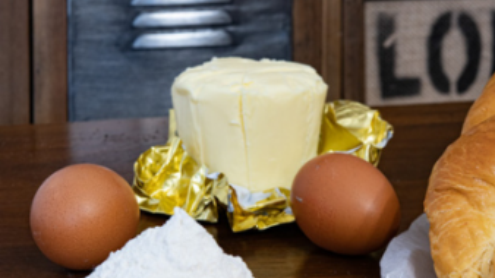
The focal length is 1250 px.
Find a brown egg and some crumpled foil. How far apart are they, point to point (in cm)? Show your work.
Brown egg: pixel (82, 215), depth ≈ 57.4 cm
Crumpled foil: pixel (240, 204), depth ≈ 63.0 cm
Offset across the image ≈ 6.5 cm
Depth offset = 63.0 - 57.4 = 5.6 cm
Distance = √(offset across the image² + depth offset²) = √(6.5² + 5.6²) = 8.6 cm
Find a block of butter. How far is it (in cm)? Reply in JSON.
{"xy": [251, 119], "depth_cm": 63.5}
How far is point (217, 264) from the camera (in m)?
0.51
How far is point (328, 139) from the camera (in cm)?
71.2
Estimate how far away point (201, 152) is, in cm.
65.3
